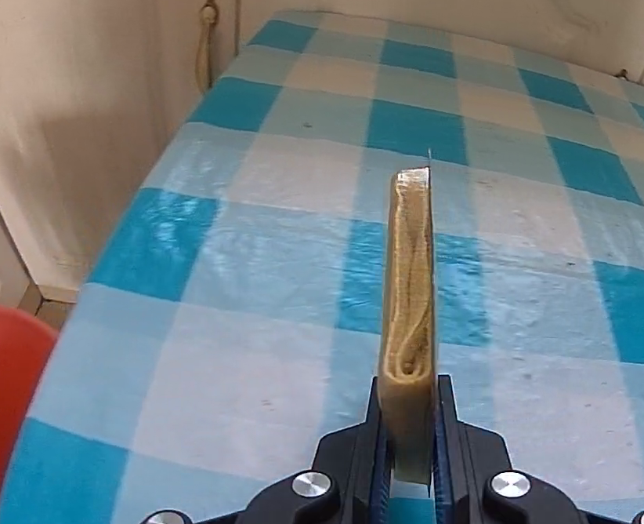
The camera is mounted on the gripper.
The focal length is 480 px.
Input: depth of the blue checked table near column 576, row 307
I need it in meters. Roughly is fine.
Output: 0.18 m
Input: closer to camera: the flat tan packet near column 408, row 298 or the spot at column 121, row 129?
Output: the flat tan packet near column 408, row 298
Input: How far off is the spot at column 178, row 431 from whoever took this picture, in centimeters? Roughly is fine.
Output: 13 cm
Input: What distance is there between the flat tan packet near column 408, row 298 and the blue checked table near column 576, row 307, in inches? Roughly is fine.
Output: 5 in
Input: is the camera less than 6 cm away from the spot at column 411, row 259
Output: no
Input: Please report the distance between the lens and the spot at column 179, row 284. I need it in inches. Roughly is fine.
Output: 7 in
